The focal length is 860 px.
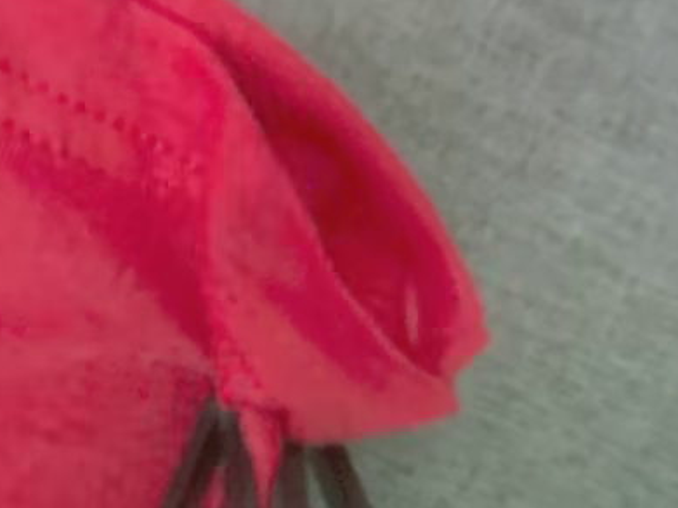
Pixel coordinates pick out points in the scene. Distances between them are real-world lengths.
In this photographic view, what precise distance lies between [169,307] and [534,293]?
0.043 m

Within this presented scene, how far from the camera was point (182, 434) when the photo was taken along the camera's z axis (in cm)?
9.4

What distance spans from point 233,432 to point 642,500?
0.169ft

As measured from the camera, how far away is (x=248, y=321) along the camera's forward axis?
3.63 inches

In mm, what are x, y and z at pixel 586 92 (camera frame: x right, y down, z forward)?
(28, -18, 104)

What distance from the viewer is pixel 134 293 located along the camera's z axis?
0.307 feet

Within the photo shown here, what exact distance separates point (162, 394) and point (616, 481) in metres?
0.056

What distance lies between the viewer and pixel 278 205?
0.092 metres

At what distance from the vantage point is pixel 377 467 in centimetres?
9.9

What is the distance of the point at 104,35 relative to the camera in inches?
3.68

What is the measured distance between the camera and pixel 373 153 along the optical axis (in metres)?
0.095

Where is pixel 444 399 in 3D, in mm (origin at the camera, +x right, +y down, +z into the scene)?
(12, 16, 98)

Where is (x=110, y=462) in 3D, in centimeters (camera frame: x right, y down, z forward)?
(-2.7, 2.4, 9.4)

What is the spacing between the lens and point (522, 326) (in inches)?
4.01

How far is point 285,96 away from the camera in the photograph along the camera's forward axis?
0.094 meters

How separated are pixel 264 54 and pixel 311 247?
0.070 ft

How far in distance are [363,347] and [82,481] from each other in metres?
0.036
